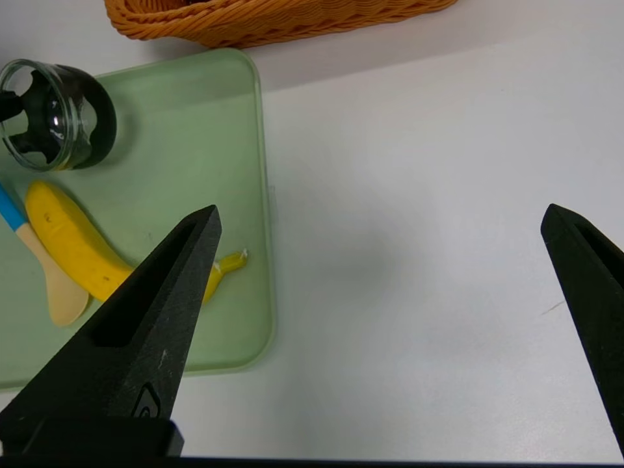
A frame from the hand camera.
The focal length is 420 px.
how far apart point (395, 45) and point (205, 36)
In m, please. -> 0.153m
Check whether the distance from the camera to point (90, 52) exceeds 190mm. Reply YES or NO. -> YES
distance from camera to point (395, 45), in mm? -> 347mm
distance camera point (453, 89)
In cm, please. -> 32.7cm
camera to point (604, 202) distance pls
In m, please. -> 0.283m
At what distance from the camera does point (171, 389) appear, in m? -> 0.086m
